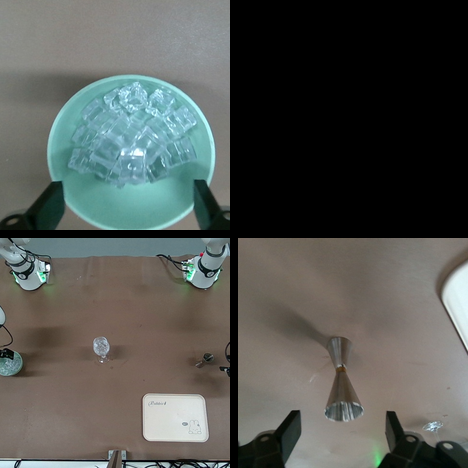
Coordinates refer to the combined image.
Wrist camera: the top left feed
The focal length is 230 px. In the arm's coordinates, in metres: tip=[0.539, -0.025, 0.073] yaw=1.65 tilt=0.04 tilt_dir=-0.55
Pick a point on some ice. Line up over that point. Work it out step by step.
Ice: pixel (131, 139)
Where the gripper would land: (132, 157)
Gap right in the picture ≈ -0.001 m
Gap up in the picture ≈ 0.017 m
Picture right, in the arm's axes = (cos(yaw), sin(yaw)) = (cos(1.65), sin(1.65)) = (-0.079, 0.997)
Picture up, in the arm's axes = (-sin(yaw), cos(yaw)) = (-0.997, -0.079)
Move = gap right × picture right + gap up × picture up = -0.001 × (-0.079, 0.997) + 0.017 × (-0.997, -0.079) = (-0.017, -0.002) m
Target = tip + move = (0.539, -0.025) + (-0.017, -0.002) = (0.522, -0.027) m
Length of the move = √((-0.017)² + (-0.002)²) = 0.017 m
Lined up before moving (within 0.02 m)? 0.017 < 0.02, so yes
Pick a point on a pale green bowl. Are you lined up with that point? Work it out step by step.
Pale green bowl: pixel (131, 208)
Where the gripper would land: (132, 157)
Gap right in the picture ≈ -0.001 m
Gap up in the picture ≈ -0.044 m
Picture right, in the arm's axes = (cos(yaw), sin(yaw)) = (cos(1.65), sin(1.65)) = (-0.079, 0.997)
Picture up, in the arm's axes = (-sin(yaw), cos(yaw)) = (-0.997, -0.079)
Move = gap right × picture right + gap up × picture up = -0.001 × (-0.079, 0.997) + (-0.044) × (-0.997, -0.079) = (0.044, 0.002) m
Target = tip + move = (0.539, -0.025) + (0.044, 0.002) = (0.583, -0.023) m
Length of the move = √(0.044² + 0.002²) = 0.044 m
Lined up (within 0.02 m)? 0.044 ≥ 0.02, so no
